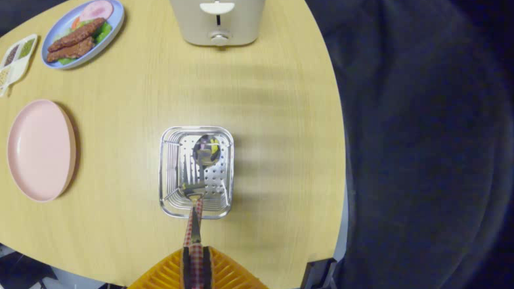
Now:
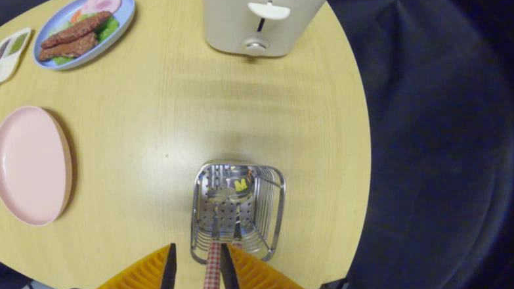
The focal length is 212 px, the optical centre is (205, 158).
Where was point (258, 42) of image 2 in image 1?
[220, 34]
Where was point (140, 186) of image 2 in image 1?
[131, 163]
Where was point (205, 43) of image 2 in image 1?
[182, 38]
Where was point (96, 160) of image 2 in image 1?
[96, 143]
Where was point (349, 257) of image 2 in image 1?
[333, 237]
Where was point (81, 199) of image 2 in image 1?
[83, 178]
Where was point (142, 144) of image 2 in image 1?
[133, 127]
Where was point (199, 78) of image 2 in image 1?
[179, 70]
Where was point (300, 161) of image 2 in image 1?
[272, 137]
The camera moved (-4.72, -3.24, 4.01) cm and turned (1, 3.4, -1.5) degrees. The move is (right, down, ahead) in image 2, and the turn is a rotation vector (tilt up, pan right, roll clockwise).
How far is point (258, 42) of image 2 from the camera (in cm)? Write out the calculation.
Match in image 1: (220, 34)
Lens distortion: too large to triangulate
Depth ~ 21.7 cm
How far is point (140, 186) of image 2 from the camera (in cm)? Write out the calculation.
Match in image 1: (131, 163)
Lens distortion: too large to triangulate
Depth ~ 27.1 cm
